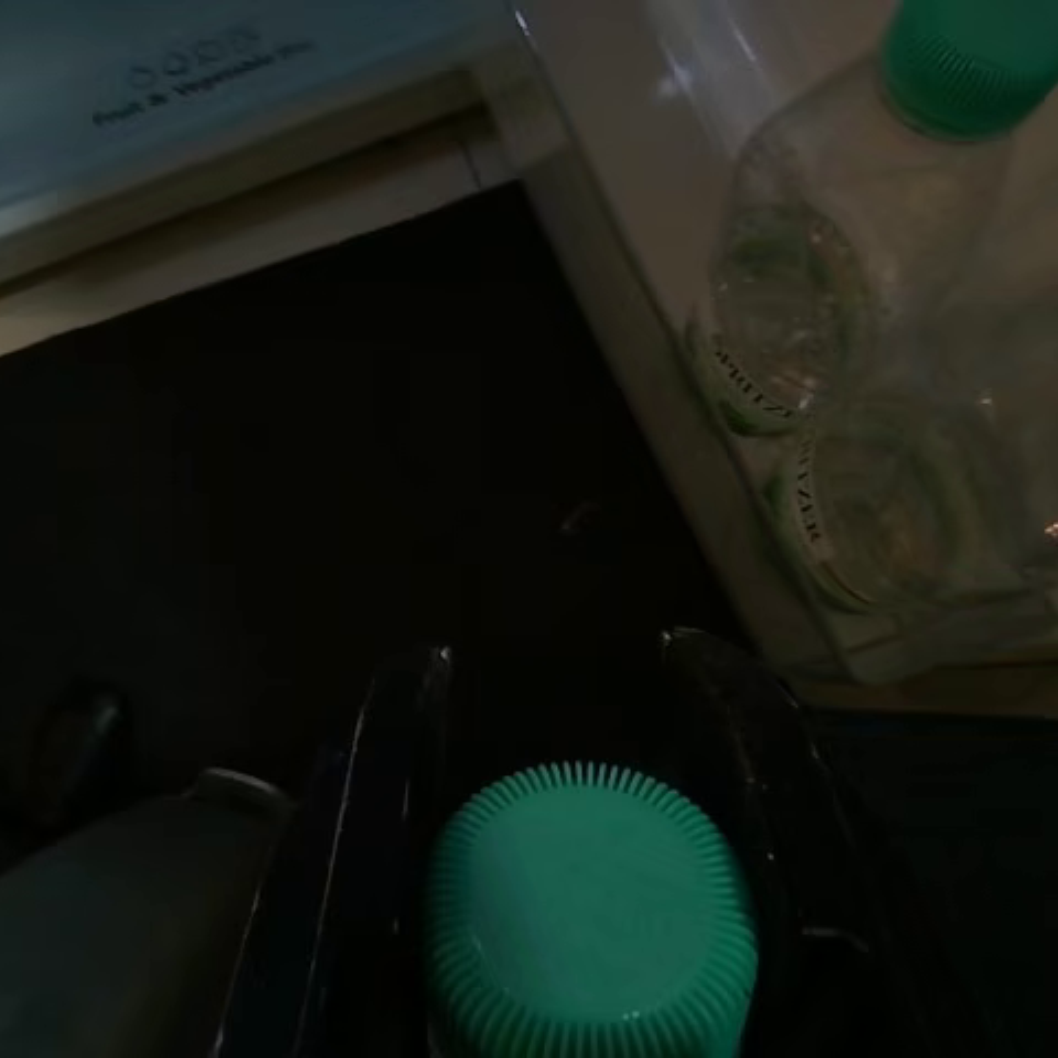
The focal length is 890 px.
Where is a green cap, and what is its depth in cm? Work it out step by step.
Location: (591, 909)
Edge pixels: (424, 909), (752, 909)
Size in the image = 752 − 424 = 328 px
Physical size ≈ 2.6 cm
Depth = focal length × physical size ÷ size in the image = 890 × 2.6 ÷ 328 = 7.1 cm
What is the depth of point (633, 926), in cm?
6.7
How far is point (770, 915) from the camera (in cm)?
6.8
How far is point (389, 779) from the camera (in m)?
0.08
